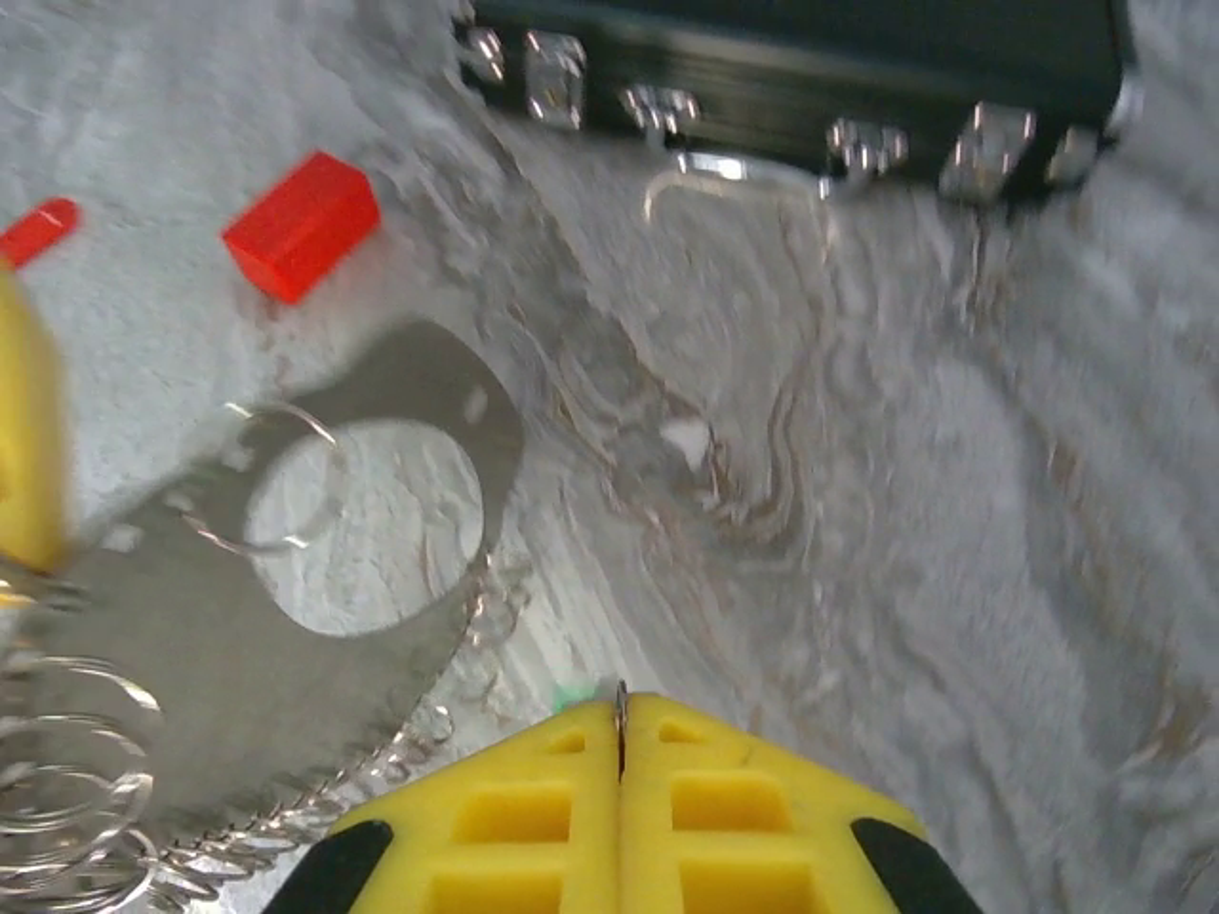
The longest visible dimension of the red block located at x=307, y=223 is 2.5 in.
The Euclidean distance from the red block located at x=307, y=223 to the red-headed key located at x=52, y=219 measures 5.3 in.
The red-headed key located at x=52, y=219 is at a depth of 13.3 in.
